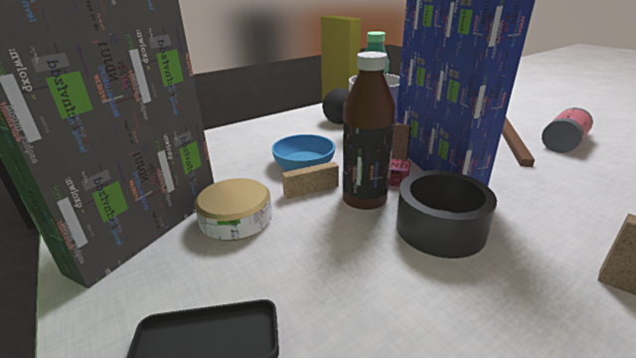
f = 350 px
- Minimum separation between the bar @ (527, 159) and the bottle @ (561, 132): 3 centimetres
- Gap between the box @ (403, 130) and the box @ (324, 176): 10 centimetres
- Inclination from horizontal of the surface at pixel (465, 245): 90 degrees
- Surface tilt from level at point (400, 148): 90 degrees
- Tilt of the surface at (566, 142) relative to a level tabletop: 90 degrees
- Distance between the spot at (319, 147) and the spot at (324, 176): 11 centimetres
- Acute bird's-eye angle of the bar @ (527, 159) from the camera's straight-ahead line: 14 degrees
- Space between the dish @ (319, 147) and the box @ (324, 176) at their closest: 2 centimetres
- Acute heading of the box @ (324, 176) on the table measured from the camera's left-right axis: 23 degrees
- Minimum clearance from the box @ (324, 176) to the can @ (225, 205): 3 centimetres
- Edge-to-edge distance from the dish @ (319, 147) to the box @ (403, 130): 8 centimetres
